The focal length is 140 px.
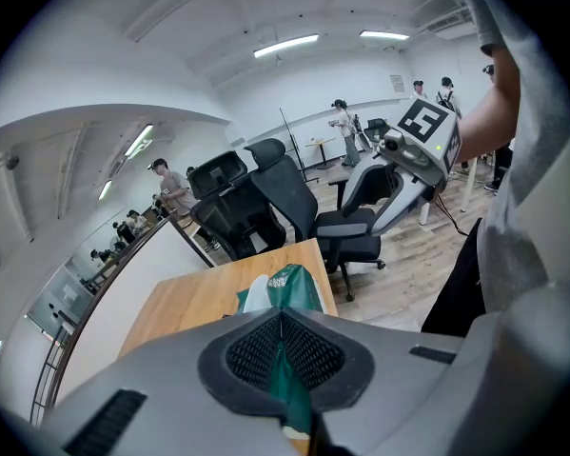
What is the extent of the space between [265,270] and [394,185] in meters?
0.441

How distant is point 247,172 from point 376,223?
0.796 meters

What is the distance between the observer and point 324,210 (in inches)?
84.96

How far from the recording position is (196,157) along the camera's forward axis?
11.984 ft

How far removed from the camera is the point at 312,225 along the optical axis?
43.20 inches

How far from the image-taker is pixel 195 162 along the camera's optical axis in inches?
146.37

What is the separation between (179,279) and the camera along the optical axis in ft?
2.144

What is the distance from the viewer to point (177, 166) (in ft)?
12.154

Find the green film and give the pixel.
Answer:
[287, 287]

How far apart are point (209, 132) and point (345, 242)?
4475 millimetres

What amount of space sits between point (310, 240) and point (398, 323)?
893 millimetres

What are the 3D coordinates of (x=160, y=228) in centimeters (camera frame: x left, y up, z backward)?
(93.4, 1.0, -86.6)

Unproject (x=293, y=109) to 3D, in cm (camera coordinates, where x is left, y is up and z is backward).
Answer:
(-24.8, 310.1, -314.9)

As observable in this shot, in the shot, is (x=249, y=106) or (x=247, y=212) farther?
(x=249, y=106)

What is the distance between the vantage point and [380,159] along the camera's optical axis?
0.607 ft

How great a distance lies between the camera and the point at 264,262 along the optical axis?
0.532m

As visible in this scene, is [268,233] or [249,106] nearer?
[268,233]

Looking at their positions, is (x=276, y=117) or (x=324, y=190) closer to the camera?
(x=324, y=190)
